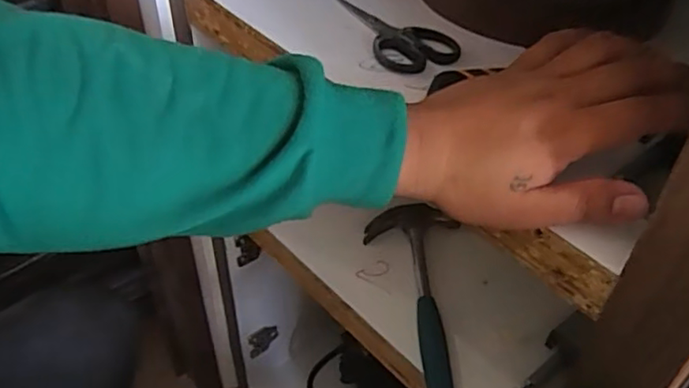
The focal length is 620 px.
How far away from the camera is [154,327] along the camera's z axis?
3.187 ft

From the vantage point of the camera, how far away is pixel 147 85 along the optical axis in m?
0.319

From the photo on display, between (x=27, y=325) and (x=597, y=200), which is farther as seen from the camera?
(x=27, y=325)

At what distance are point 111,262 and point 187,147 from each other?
0.632 meters

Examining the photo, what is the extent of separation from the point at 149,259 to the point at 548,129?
0.677m

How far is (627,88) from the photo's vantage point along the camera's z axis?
12.43 inches

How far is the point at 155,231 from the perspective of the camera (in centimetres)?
35.0

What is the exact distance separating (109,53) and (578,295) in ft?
0.900

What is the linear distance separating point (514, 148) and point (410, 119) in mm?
59

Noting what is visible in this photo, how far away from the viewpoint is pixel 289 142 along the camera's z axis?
1.044ft

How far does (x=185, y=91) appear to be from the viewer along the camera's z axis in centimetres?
32.2

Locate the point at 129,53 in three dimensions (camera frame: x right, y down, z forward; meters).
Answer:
(-0.106, -0.068, 0.320)

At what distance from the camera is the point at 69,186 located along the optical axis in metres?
0.322

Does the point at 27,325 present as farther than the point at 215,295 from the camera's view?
No

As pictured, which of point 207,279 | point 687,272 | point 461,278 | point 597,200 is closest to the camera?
point 687,272

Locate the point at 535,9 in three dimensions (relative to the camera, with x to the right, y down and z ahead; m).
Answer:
(0.147, -0.139, 0.478)

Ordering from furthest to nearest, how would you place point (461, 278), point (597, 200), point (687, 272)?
1. point (461, 278)
2. point (597, 200)
3. point (687, 272)

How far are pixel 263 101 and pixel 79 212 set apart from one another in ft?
0.370

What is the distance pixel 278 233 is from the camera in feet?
2.016

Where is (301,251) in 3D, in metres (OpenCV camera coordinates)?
(-0.041, 0.057, 0.602)

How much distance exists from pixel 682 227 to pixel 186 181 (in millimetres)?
242

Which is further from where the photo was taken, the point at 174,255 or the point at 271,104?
the point at 174,255

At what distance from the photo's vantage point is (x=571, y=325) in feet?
1.677
